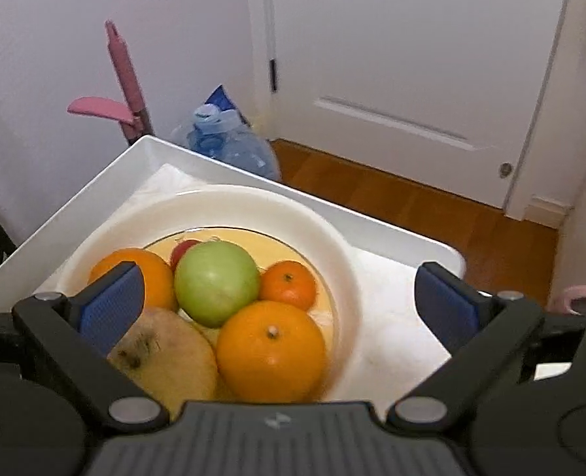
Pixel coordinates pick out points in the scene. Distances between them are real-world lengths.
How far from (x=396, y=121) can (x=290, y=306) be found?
1135 mm

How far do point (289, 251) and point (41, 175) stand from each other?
2.270 feet

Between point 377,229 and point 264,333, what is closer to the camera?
point 264,333

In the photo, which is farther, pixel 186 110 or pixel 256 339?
pixel 186 110

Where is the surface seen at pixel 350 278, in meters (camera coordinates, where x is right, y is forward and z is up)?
(0.036, 0.305, -0.026)

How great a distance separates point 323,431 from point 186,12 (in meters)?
1.135

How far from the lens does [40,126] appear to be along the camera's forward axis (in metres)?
0.786

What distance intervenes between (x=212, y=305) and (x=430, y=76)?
105.8cm

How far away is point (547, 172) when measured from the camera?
1178 mm

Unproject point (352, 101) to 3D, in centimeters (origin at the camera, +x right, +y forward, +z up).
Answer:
(17.2, 133.4, 38.5)

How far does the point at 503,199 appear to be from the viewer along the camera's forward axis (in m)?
1.324

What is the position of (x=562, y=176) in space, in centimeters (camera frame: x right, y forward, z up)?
(73.0, 116.5, 13.8)

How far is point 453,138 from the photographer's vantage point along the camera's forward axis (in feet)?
4.126

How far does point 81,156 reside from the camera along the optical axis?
36.02 inches

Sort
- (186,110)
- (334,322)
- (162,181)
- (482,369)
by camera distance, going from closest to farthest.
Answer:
(482,369) → (334,322) → (162,181) → (186,110)

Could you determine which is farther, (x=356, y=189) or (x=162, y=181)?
(x=356, y=189)

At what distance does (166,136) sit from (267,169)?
12.92 inches

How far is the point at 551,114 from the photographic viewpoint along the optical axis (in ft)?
3.453

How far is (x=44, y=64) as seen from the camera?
736mm

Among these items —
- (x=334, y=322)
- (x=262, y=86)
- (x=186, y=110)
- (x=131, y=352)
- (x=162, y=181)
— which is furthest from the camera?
(x=262, y=86)

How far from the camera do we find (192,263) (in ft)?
0.923

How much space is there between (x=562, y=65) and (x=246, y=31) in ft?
2.788

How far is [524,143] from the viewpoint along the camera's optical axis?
3.788ft
